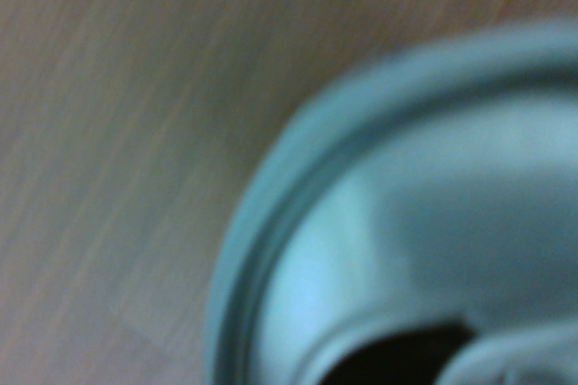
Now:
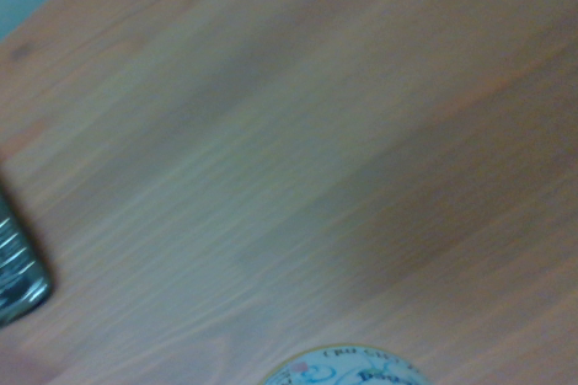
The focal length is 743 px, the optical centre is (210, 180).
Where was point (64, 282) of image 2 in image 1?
out of view
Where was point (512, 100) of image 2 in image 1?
out of view
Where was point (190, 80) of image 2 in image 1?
out of view
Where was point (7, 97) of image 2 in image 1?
out of view
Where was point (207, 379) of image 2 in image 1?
out of view
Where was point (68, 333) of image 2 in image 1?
out of view
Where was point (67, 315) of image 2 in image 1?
out of view
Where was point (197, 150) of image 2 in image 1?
out of view
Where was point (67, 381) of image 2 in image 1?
out of view
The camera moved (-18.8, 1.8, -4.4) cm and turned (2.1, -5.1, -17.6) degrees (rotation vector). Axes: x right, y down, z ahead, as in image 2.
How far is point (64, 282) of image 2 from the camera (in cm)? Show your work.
Match in image 1: out of view, so can't triangulate
Estimated depth ≈ 35.6 cm
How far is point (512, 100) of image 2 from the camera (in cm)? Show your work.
Match in image 1: out of view, so can't triangulate
Estimated depth ≈ 29.7 cm
